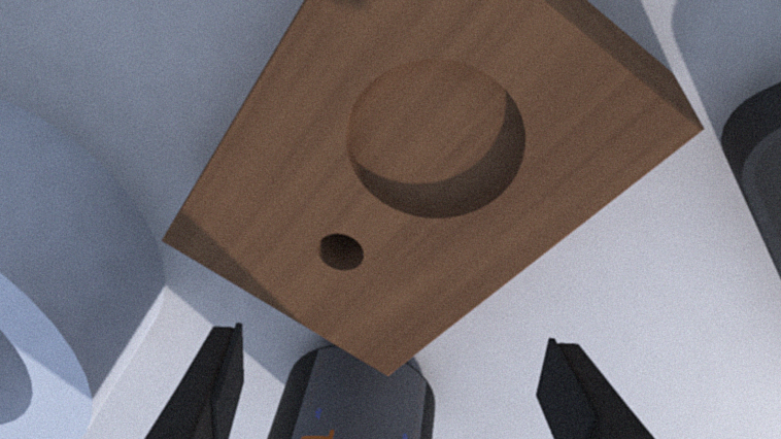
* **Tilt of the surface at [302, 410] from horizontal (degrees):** 90
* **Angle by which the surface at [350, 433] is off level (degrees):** 90
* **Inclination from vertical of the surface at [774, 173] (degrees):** 90
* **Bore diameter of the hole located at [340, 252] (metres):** 0.011
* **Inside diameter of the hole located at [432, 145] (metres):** 0.036
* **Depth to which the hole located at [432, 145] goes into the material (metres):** 0.004
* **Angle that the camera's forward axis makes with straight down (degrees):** 37
